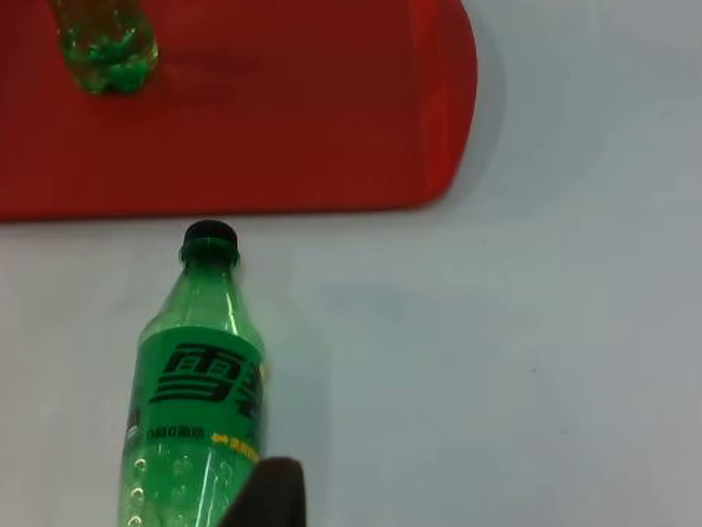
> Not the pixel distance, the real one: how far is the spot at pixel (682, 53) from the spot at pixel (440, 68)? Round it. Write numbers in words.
Seventeen centimetres.
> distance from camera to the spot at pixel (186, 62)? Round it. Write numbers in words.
Sixty-three centimetres.
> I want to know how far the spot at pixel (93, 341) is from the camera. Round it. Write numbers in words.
Forty-eight centimetres.
